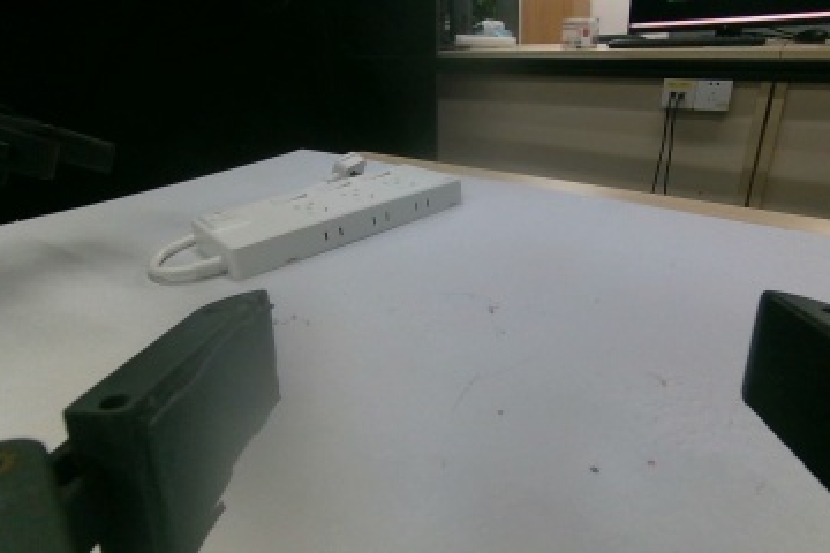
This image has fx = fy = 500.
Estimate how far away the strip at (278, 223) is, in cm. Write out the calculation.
Real size ~ 24.9 cm
Edges: (147, 270), (430, 170)
Size in pixels = sqrt((430 - 147)**2 + (270 - 170)**2) = 300 px
Depth = focal length * real size / size in pixels = 500 * 24.9 / 300 = 41.5 cm
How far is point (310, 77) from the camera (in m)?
1.164
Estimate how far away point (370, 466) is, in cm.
19.2
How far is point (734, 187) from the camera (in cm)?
140.8
